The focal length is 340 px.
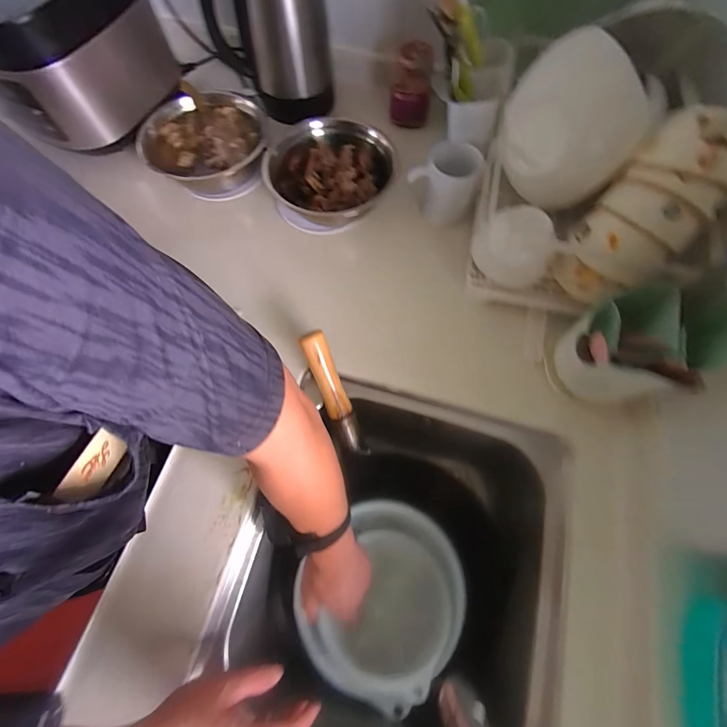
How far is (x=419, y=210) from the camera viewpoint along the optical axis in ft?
1.84

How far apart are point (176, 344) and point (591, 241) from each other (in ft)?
1.55

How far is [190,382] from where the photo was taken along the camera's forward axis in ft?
0.66

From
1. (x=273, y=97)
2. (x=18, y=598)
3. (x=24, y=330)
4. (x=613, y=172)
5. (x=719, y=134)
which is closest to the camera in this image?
(x=24, y=330)

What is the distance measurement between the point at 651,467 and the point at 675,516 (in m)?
0.05

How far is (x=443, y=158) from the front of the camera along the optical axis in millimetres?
529

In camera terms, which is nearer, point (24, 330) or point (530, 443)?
point (24, 330)

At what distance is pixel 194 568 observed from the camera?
0.42m

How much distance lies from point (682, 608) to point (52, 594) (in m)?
0.59

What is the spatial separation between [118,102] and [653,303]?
0.99 meters

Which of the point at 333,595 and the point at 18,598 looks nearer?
the point at 18,598

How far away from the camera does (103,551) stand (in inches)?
12.40

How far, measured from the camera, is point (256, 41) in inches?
22.63

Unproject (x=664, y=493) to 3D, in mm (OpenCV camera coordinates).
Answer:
(342, 148, 392)

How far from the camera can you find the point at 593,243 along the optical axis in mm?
423

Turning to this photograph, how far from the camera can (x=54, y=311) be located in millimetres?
136

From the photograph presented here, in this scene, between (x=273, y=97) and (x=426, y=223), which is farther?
(x=273, y=97)

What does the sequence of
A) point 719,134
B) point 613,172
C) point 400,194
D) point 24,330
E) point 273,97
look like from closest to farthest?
point 24,330, point 719,134, point 613,172, point 400,194, point 273,97

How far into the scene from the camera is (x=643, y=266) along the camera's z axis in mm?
402

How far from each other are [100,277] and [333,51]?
0.77 metres

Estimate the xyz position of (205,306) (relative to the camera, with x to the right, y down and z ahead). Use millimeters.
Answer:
(-97, -35, 212)

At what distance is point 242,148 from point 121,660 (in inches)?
28.76

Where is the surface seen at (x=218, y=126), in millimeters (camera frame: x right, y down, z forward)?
(-254, -415, 604)
